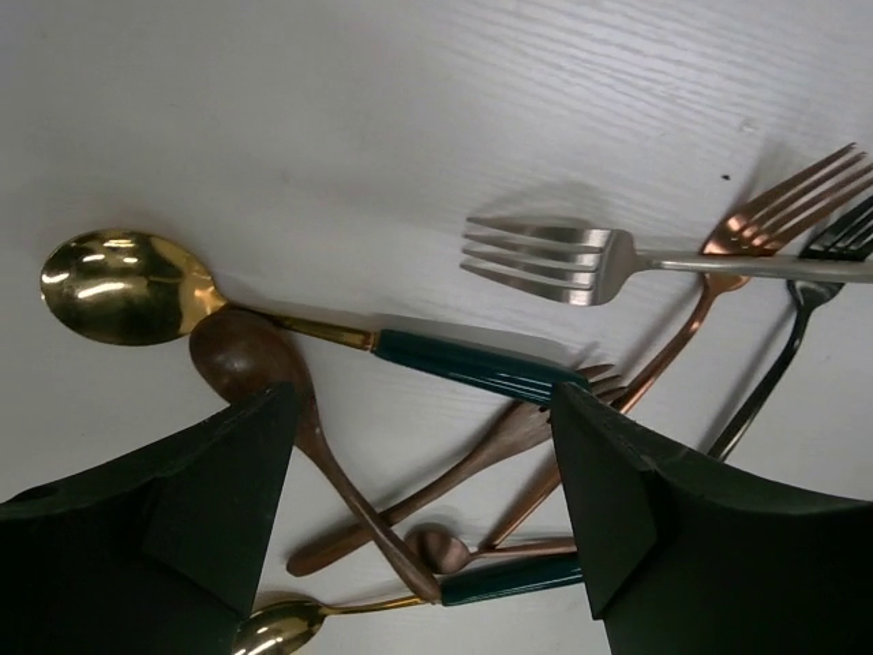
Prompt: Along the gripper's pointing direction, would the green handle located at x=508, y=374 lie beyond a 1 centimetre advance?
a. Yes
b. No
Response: a.

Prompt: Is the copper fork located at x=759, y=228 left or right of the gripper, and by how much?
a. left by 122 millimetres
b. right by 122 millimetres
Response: b.

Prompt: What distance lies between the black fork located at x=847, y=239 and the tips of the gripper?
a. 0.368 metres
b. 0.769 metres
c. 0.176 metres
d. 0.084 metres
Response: c.

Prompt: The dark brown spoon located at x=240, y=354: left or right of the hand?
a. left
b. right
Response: a.

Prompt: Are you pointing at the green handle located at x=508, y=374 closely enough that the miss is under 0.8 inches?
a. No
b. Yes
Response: a.

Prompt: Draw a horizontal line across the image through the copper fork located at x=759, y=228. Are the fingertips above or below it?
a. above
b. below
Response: b.

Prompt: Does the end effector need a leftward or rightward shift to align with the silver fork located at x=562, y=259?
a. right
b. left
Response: a.

